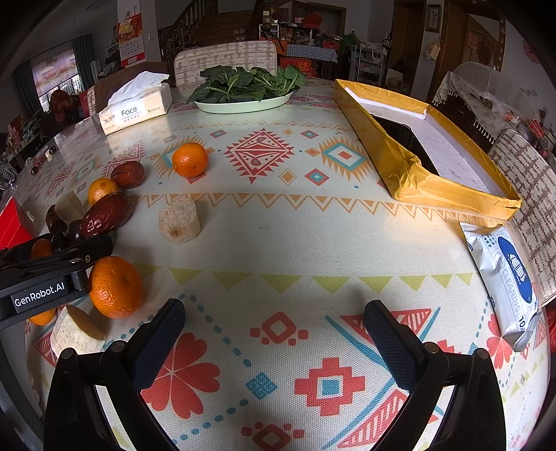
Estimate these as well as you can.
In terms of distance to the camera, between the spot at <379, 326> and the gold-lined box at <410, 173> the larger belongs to the gold-lined box at <410, 173>.
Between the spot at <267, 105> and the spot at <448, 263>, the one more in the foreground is the spot at <448, 263>.
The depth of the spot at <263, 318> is 11.1 centimeters.
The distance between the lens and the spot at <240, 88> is 24.3 centimeters.
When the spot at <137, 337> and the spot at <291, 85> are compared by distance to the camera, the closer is the spot at <137, 337>.
